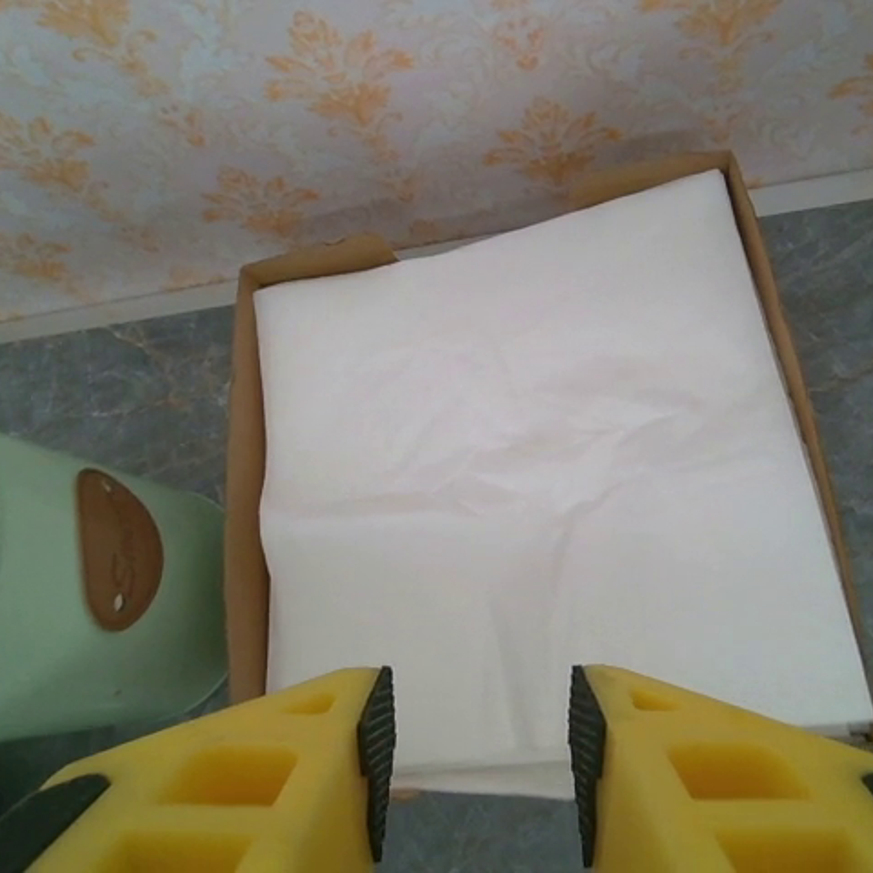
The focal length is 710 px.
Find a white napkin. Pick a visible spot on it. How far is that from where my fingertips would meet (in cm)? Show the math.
Where the fingertips would meet: pixel (481, 698), depth ≈ 9.3 cm
White napkin: pixel (537, 471), depth ≈ 26.0 cm
Forward = object depth - fingertip depth = 26.0 - 9.3 = 16.7 cm
Right of the fingertips ≈ 2.1 cm
Down from the fingertips ≈ -2.0 cm
Total distance = √(forward² + right² + down²) = √(16.7² + 2.1² + (-2.0)²) = 16.9 cm
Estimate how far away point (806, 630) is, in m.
0.212
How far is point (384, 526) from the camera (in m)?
0.267
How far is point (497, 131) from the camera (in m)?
0.299
